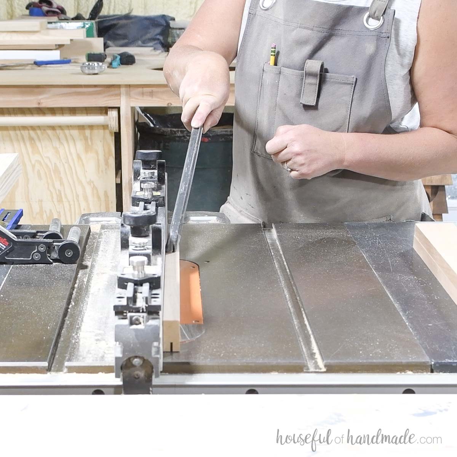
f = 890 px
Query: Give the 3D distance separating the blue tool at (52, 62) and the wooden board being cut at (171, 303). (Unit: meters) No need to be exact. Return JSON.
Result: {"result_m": 1.7}
